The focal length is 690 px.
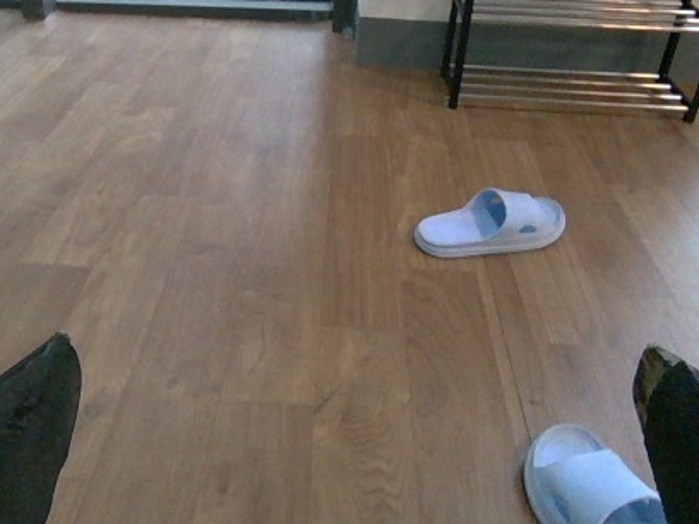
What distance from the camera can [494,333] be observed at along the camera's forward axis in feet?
2.830

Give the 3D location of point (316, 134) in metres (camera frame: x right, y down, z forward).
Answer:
(-0.063, -0.237, 1.256)

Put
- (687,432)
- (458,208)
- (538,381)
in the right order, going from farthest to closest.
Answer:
(458,208)
(538,381)
(687,432)

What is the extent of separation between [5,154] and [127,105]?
0.273 meters

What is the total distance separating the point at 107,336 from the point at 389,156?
605mm

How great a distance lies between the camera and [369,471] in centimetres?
68.7

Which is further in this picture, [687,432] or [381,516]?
[381,516]

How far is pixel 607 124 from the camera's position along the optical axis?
136.5 centimetres

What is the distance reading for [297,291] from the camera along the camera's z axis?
35.20 inches

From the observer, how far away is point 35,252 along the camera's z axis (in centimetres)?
91.6

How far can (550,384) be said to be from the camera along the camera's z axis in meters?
0.800

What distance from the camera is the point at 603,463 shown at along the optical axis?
26.36 inches

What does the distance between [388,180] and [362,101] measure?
320 mm

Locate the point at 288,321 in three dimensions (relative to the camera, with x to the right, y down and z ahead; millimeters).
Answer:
(-76, 72, 848)

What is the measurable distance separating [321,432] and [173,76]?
996mm

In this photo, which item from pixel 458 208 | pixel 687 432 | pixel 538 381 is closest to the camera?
pixel 687 432

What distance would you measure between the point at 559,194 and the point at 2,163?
3.051 ft

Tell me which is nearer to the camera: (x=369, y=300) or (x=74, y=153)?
(x=369, y=300)

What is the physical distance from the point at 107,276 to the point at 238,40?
0.948 metres

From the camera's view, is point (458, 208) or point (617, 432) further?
point (458, 208)

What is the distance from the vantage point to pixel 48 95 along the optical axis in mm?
1330

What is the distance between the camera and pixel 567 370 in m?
0.819

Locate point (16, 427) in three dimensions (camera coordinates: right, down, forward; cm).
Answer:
(-4.0, 2.0, 7.9)
